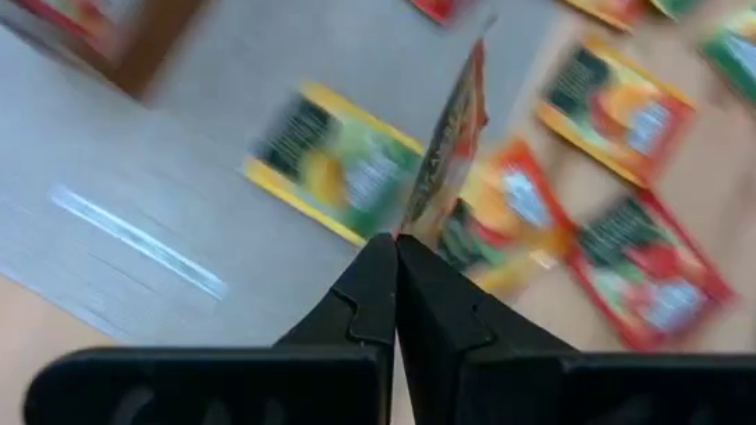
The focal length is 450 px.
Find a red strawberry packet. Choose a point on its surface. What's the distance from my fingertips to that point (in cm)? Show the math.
Where the fingertips would meet: at (401, 259), depth ≈ 11.0 cm
Red strawberry packet: at (653, 283), depth ≈ 24.1 cm
Forward = object depth - fingertip depth = 24.1 - 11.0 = 13.1 cm
Right of the fingertips ≈ 14.8 cm
Down from the fingertips ≈ 3.6 cm
Distance = √(forward² + right² + down²) = √(13.1² + 14.8² + 3.6²) = 20.1 cm
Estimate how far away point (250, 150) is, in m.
0.250
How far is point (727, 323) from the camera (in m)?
0.238
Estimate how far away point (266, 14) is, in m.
0.265
